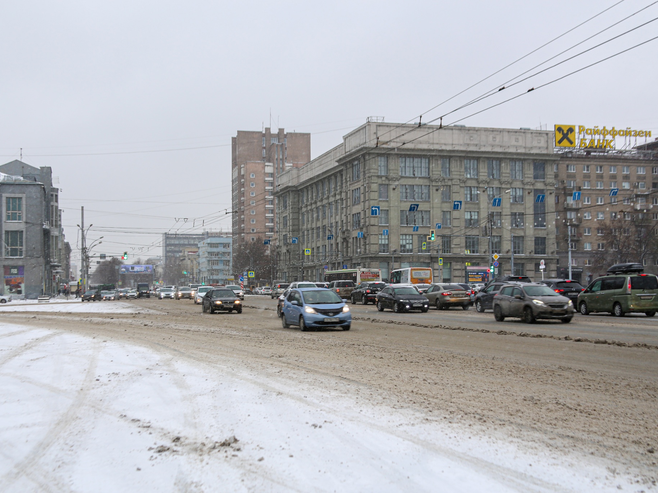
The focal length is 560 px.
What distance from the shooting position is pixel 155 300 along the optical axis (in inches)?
2641

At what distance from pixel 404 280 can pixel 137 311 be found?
28.5 meters

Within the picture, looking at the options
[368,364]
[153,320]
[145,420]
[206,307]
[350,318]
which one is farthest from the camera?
[206,307]

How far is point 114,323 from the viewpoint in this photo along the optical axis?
2396 centimetres

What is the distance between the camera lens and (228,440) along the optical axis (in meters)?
5.71

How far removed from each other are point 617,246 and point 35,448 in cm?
8462

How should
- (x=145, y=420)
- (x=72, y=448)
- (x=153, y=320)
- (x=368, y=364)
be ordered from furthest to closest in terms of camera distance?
(x=153, y=320)
(x=368, y=364)
(x=145, y=420)
(x=72, y=448)

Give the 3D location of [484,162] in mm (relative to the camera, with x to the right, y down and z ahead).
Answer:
(21182, -11502, 77241)

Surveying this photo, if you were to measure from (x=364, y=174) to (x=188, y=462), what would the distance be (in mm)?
71671

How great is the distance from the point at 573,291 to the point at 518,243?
47.9 metres

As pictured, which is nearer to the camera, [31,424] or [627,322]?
[31,424]

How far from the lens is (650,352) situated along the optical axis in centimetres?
1223

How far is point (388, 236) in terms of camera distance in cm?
7428

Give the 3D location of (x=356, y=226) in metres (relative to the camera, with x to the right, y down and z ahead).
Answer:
(3.85, -2.82, 78.11)

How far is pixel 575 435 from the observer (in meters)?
5.85

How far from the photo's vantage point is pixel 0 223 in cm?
7197

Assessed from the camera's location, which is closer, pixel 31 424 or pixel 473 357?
pixel 31 424

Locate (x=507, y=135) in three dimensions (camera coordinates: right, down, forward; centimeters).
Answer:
(2436, -1520, 7753)

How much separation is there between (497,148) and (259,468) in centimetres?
7720

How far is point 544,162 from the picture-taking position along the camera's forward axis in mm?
79153

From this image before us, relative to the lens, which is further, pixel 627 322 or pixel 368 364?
pixel 627 322

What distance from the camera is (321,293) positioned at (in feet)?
66.4

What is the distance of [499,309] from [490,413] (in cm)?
1741
